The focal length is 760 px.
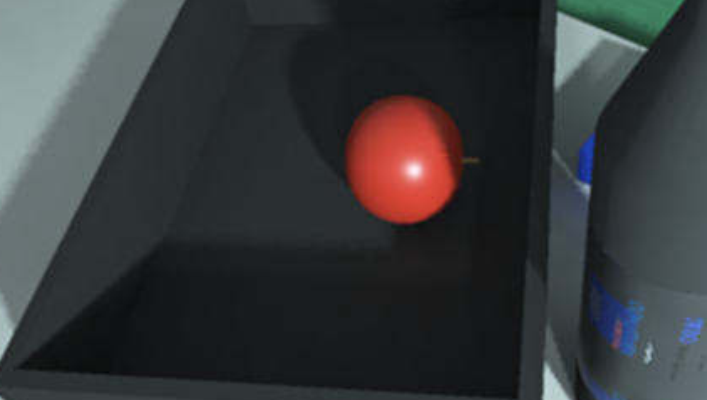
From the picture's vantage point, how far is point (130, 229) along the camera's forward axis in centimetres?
47.8

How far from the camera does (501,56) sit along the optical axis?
57.4 cm

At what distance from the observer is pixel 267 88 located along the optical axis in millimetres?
599

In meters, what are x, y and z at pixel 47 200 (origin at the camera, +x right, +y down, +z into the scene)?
(-0.214, 0.002, 0.566)

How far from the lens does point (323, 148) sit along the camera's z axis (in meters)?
0.544

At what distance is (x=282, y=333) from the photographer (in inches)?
17.66

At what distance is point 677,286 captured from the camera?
249 mm

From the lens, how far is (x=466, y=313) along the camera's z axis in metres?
0.433

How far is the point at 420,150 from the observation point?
1.415ft

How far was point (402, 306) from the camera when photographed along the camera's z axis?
0.444 metres
